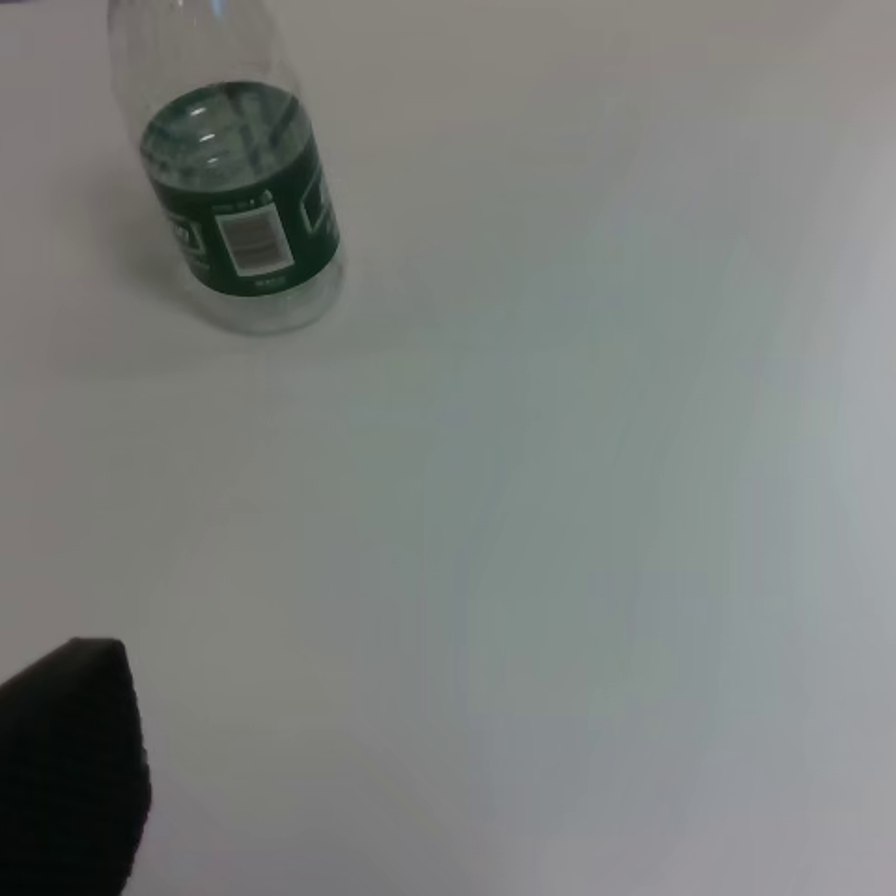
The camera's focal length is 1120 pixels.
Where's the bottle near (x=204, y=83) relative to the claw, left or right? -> left
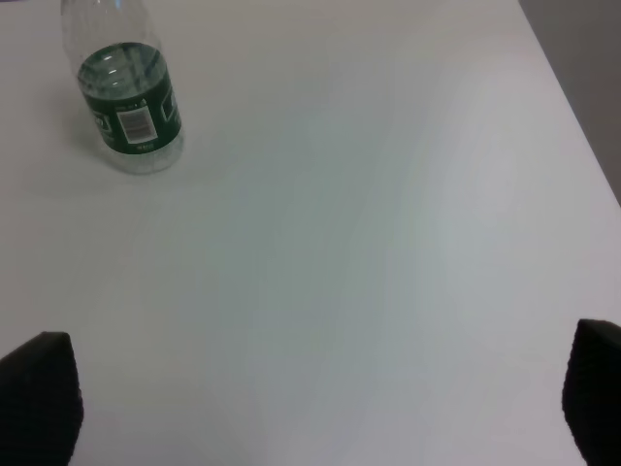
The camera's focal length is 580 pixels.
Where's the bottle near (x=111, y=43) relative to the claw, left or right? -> left
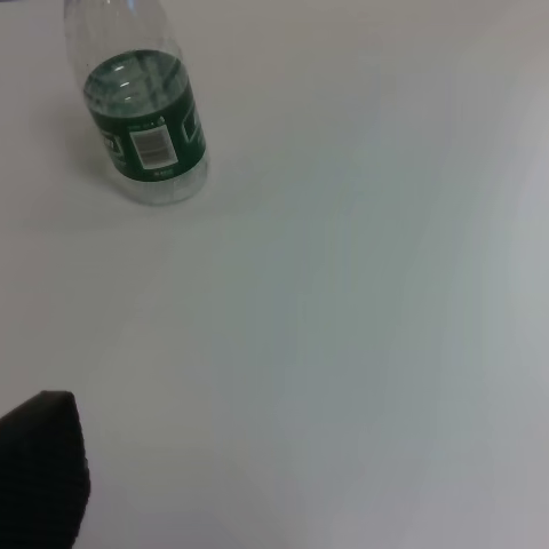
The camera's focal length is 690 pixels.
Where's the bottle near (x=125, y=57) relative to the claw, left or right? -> left
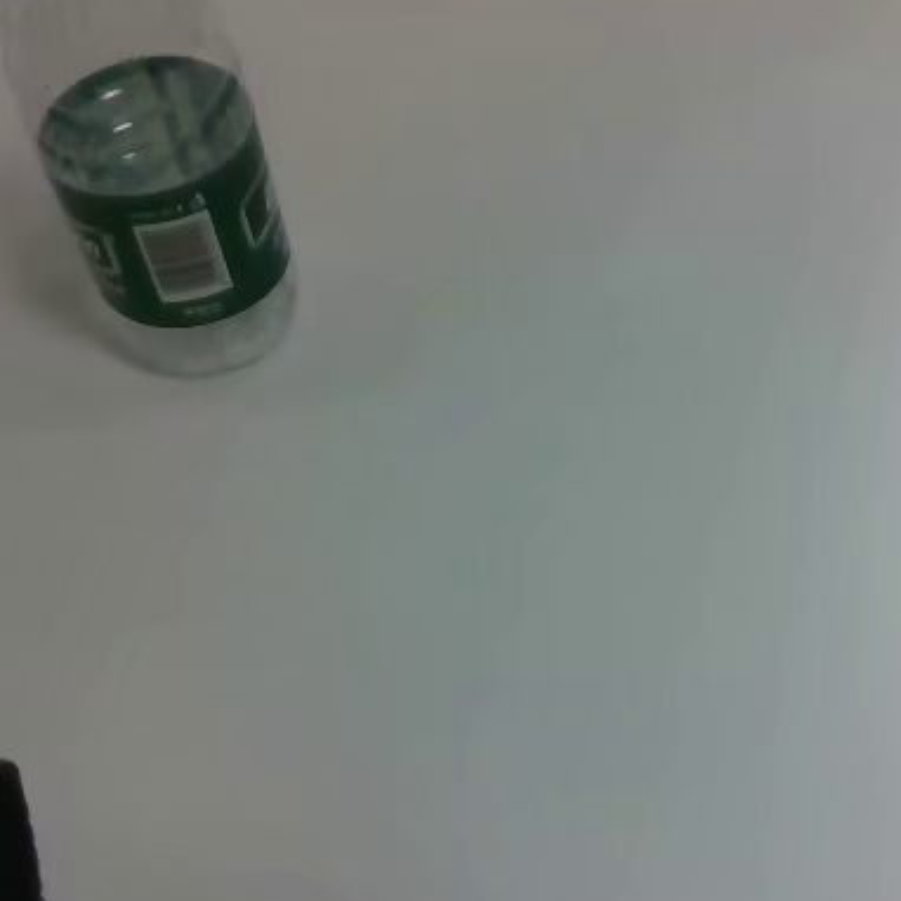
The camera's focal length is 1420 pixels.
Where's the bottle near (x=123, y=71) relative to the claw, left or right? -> left
